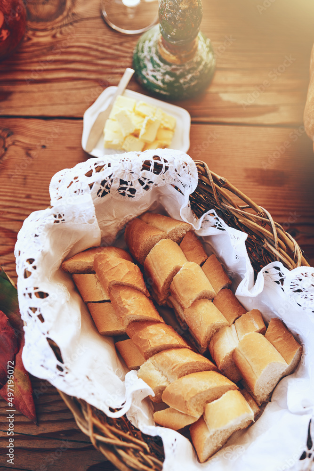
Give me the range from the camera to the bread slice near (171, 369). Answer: 17.6 inches.
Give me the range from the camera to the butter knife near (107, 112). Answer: 23.7 inches.
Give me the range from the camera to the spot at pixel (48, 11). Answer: 25.5 inches.
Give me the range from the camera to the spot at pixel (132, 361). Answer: 18.8 inches.
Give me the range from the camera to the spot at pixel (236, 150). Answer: 24.1 inches.
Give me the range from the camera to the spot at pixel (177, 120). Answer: 24.1 inches.
